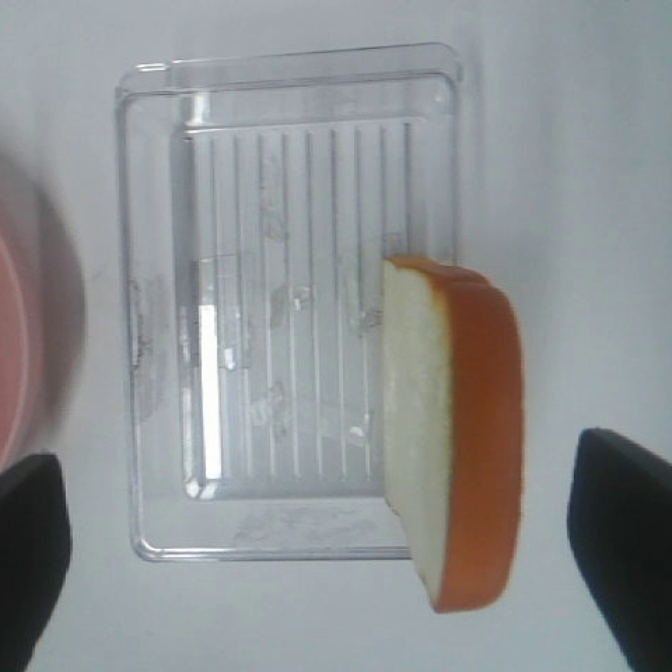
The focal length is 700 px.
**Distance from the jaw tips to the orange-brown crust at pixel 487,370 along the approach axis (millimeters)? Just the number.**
66

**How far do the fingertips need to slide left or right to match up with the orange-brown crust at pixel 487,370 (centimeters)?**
right: 5.0

